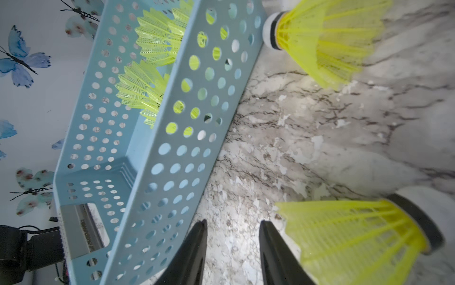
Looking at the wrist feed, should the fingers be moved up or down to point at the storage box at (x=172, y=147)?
Looks like up.
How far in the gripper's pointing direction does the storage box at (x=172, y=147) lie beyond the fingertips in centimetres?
3.8cm more.
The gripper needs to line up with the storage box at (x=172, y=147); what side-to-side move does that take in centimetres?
4.1cm left, approximately.
